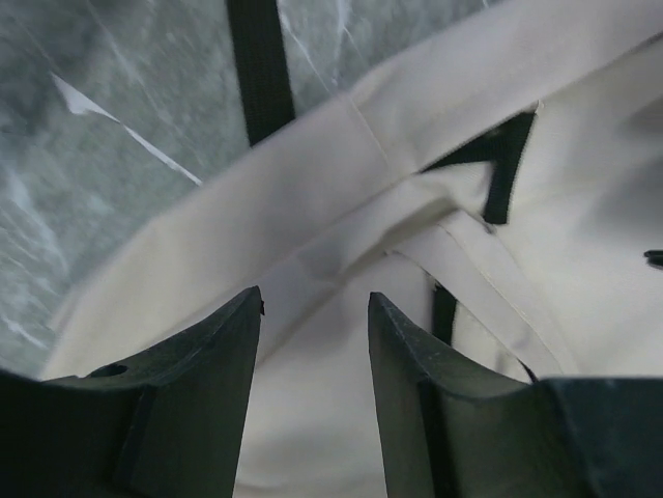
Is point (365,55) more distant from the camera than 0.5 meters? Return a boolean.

False

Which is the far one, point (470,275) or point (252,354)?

Point (470,275)

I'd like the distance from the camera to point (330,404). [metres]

~0.177 meters

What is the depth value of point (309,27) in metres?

~0.205 meters

